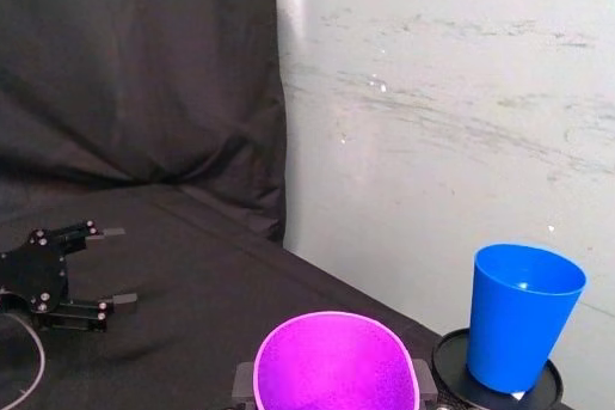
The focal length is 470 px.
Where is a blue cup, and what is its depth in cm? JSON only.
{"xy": [506, 346], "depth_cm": 28.2}
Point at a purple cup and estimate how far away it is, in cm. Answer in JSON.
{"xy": [334, 375], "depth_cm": 17.0}
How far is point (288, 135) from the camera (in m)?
1.020
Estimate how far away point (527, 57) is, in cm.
60.4
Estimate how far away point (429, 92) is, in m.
0.727
